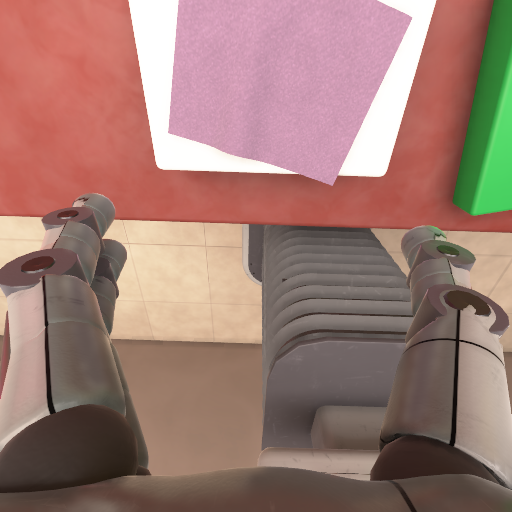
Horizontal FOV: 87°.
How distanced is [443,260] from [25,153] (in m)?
0.507

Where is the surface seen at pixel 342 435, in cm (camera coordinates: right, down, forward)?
(13.3, 27.5, 41.3)

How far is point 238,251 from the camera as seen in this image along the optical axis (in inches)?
52.66

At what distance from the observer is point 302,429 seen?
19.86 inches

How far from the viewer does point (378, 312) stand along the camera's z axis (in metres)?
0.447

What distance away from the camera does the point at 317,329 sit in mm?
414

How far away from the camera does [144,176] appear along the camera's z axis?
1.298 feet

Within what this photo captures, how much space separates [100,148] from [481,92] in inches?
19.22

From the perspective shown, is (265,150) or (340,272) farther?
(340,272)

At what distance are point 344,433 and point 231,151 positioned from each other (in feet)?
1.435

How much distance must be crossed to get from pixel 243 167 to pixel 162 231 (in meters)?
1.076

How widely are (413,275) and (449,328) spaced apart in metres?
0.037

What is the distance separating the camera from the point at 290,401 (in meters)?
0.456

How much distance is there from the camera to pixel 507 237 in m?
1.270

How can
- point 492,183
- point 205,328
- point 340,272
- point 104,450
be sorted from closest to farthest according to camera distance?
point 104,450, point 492,183, point 340,272, point 205,328

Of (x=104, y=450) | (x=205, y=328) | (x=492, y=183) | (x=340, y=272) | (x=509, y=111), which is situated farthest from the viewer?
(x=205, y=328)

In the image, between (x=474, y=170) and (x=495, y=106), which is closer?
(x=495, y=106)

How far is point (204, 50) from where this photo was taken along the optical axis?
0.239 metres

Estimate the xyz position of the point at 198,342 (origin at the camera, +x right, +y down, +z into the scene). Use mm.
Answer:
(-364, 548, 1705)

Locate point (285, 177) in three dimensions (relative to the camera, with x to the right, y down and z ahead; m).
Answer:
(0.043, -0.115, 0.393)

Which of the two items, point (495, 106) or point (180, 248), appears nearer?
point (495, 106)

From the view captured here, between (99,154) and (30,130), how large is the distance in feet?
0.294

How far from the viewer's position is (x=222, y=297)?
59.23 inches
